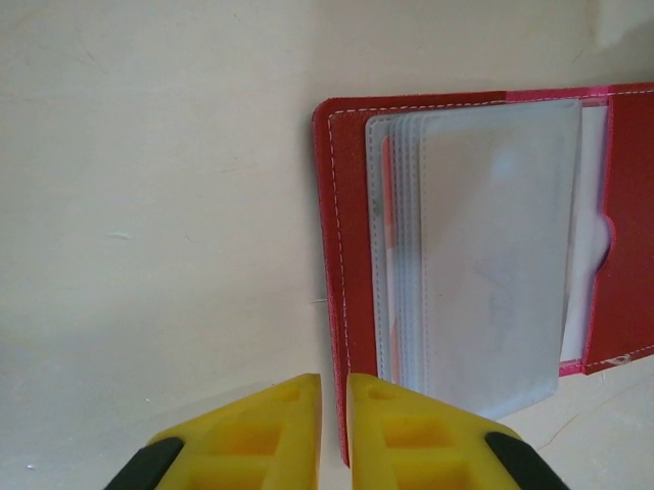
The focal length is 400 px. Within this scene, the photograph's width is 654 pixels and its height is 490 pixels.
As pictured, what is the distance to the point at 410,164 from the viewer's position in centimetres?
9.6

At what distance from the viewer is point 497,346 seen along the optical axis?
0.399 feet

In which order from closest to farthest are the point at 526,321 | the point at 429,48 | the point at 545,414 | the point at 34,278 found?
the point at 34,278 < the point at 429,48 < the point at 526,321 < the point at 545,414

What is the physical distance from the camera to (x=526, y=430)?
0.157m

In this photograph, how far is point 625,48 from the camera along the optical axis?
13.1 centimetres

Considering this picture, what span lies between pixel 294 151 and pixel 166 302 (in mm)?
46

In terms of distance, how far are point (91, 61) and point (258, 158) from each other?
0.122ft

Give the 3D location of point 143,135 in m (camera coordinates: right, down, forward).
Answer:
(-0.038, -0.023, 0.083)

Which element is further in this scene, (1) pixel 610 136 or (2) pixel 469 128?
(1) pixel 610 136

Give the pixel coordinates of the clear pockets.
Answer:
[491, 235]

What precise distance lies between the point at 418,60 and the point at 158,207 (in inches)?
2.90

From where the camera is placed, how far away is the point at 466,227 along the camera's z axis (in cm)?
10.6

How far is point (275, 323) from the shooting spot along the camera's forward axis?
0.104m

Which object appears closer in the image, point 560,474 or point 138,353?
point 138,353

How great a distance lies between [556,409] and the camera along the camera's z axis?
0.162m

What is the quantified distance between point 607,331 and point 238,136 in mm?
149

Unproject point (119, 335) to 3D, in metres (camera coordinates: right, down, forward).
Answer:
(-0.047, 0.021, 0.090)

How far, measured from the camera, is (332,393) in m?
0.116
